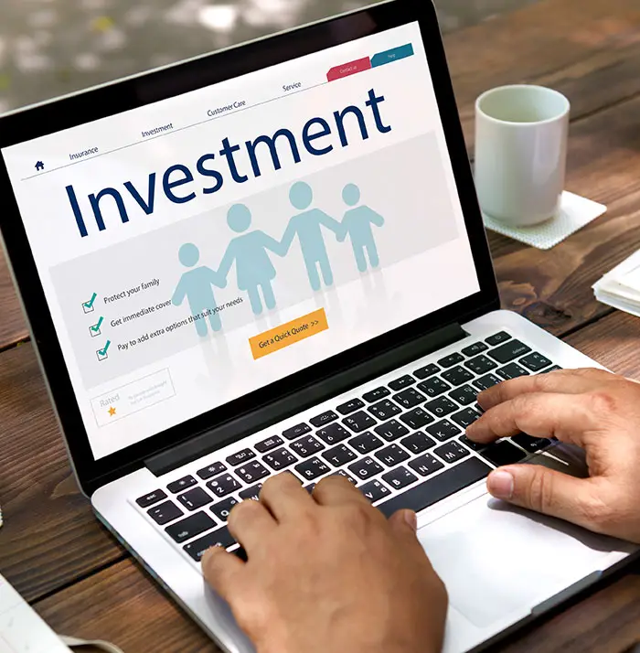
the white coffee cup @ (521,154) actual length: 4.1 inches
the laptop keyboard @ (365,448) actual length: 9.8 inches
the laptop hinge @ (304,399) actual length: 8.2 inches
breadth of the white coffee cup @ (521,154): 2.6 inches
